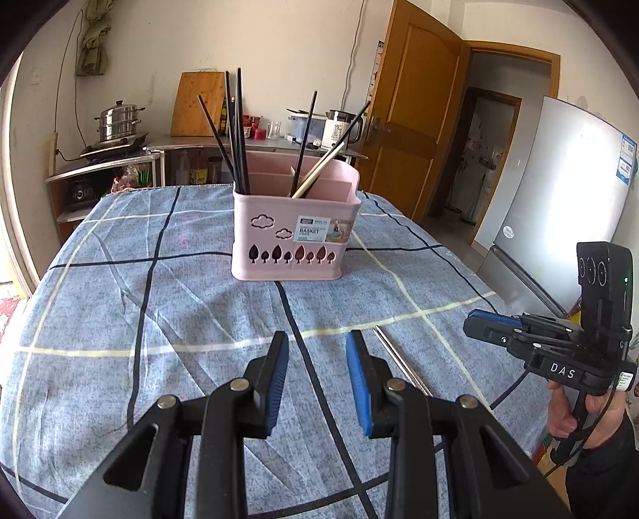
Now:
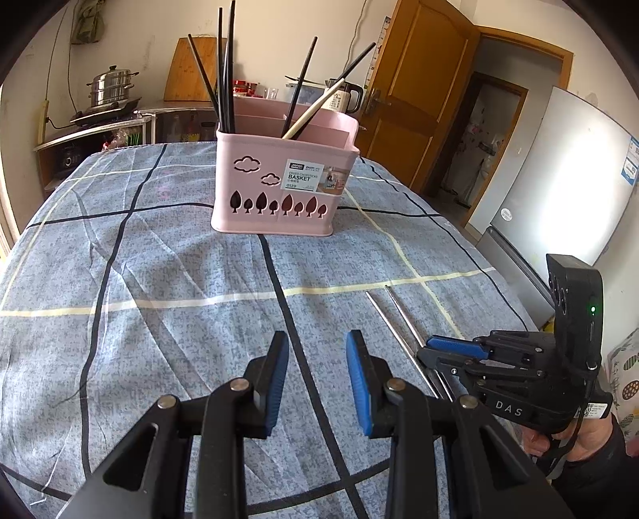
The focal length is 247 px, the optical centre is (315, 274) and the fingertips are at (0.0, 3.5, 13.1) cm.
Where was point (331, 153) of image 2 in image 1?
[337, 207]
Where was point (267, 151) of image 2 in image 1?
[280, 209]
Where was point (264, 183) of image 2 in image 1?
[278, 237]
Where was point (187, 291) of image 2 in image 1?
[217, 336]
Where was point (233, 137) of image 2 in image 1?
[249, 199]
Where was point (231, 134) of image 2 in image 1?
[247, 195]
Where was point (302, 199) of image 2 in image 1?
[313, 249]
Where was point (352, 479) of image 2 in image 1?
[363, 486]
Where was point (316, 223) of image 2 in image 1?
[326, 268]
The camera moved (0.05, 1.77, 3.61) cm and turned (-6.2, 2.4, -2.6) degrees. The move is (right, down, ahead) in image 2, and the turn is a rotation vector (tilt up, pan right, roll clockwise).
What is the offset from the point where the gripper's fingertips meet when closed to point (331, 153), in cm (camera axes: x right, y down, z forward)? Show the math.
In image 1: (337, 207)
Lens distortion: too large to triangulate
Estimated depth ≈ 22.2 cm
Right of the camera ≈ 1.6 cm
Down from the camera ≈ -12.0 cm
From the fingertips = (right, down, depth) - fingertips = (1.6, -12.0, 22.2) - (0.0, 3.5, 13.1) = (1.6, -15.5, 9.1) cm
Between the fingers? no
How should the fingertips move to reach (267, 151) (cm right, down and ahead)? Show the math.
In image 1: (280, 209)
Lens distortion: too large to triangulate
Estimated depth ≈ 20.7 cm
Right of the camera ≈ -4.6 cm
Down from the camera ≈ -11.6 cm
From the fingertips = (right, down, depth) - fingertips = (-4.6, -11.6, 20.7) - (0.0, 3.5, 13.1) = (-4.6, -15.1, 7.6) cm
Between the fingers? no
